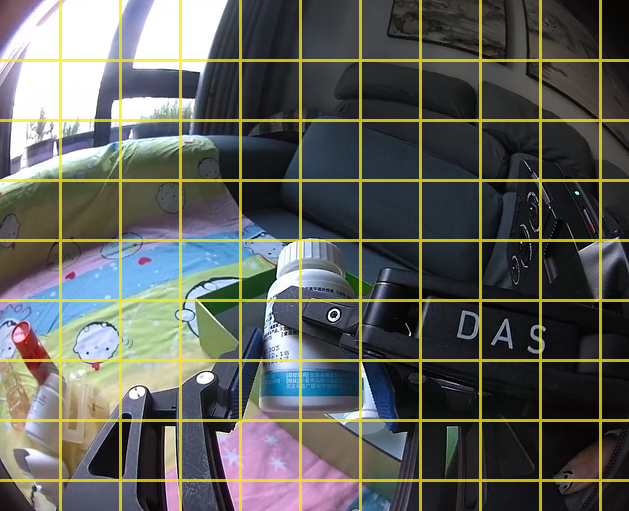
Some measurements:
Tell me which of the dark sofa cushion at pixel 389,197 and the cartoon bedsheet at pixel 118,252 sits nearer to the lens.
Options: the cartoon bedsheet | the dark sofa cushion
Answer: the cartoon bedsheet
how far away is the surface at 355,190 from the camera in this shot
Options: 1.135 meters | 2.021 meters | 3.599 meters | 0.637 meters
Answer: 0.637 meters
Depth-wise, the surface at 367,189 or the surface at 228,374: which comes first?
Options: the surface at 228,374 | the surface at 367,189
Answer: the surface at 228,374
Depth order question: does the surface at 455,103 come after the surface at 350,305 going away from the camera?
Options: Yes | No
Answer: Yes
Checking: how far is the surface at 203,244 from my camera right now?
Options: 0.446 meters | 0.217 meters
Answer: 0.446 meters
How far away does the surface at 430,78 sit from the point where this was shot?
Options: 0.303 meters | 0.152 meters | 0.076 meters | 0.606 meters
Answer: 0.606 meters
